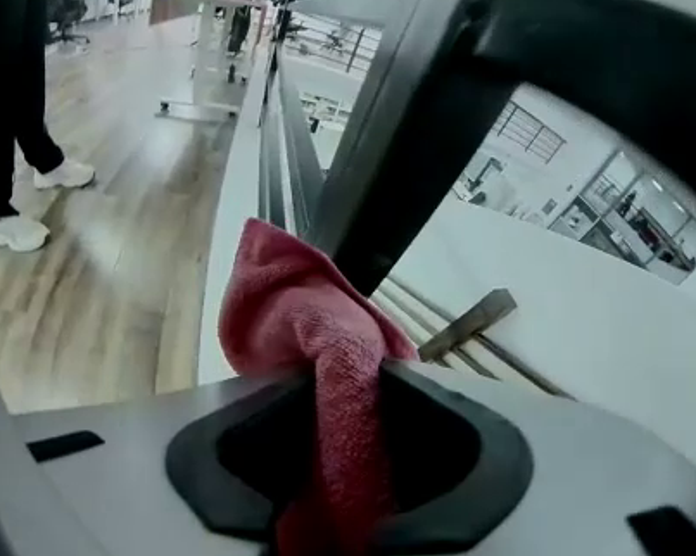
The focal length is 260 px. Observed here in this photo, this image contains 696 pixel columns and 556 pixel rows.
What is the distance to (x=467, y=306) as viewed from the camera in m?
1.906

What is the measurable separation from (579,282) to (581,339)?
1.026 ft

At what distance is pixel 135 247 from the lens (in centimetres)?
78.3

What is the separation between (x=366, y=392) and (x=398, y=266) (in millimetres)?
2666

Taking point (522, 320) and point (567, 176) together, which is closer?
point (522, 320)

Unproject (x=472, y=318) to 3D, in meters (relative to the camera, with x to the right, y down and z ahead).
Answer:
(0.849, 0.297, 1.724)

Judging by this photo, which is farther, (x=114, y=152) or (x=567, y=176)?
(x=567, y=176)

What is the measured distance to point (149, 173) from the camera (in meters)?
0.991

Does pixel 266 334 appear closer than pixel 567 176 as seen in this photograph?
Yes

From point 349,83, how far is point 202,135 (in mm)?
3222

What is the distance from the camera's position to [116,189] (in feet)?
2.825

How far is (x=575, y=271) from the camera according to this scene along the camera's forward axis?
120.7 centimetres

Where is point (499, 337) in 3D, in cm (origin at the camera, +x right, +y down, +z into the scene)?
(101.5, 42.7, 163.9)

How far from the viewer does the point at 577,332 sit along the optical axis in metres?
1.185

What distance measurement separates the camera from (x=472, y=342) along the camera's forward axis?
1835 mm

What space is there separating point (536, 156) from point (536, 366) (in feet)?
23.290

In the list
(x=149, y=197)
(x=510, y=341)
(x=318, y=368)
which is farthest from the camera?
(x=510, y=341)

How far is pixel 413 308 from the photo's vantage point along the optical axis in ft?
8.020

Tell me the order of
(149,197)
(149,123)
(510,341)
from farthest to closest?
(510,341) > (149,123) > (149,197)

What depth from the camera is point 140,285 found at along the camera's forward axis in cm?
73.1

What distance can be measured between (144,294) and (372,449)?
0.909 metres

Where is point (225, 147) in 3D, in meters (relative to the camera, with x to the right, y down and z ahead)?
(-0.712, -0.728, 1.299)

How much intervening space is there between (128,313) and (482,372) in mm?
1991
